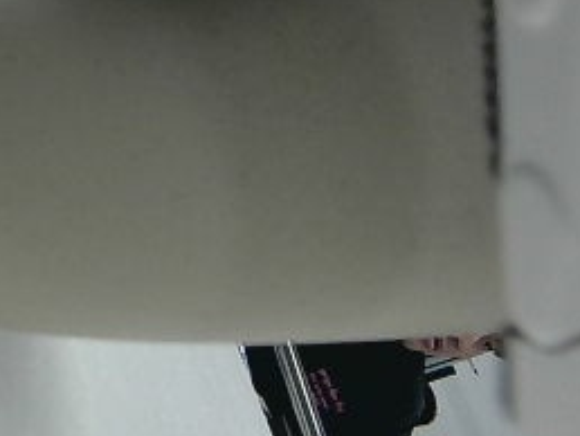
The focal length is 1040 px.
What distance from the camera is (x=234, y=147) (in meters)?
0.125

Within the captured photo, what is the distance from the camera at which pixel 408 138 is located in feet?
0.400

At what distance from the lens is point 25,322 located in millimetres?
153

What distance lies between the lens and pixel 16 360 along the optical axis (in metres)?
0.198

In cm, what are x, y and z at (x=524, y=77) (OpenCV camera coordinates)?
(1.8, -1.1, 8.2)

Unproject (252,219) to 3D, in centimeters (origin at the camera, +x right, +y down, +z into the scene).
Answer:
(-0.5, 0.0, 12.8)

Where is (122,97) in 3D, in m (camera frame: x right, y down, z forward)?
(-0.021, -0.015, 0.127)

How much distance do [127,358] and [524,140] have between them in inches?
8.89

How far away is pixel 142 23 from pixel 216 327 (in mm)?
42

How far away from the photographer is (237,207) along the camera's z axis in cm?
12.7

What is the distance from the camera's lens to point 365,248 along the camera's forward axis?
0.127m

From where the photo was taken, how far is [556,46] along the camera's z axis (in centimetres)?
7.9

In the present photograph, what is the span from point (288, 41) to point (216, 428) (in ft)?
1.027

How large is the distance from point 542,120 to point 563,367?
0.072 feet

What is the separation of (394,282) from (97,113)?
4.2cm

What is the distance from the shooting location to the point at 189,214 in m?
0.129

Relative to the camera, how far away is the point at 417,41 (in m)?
0.121

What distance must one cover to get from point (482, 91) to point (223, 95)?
30 mm
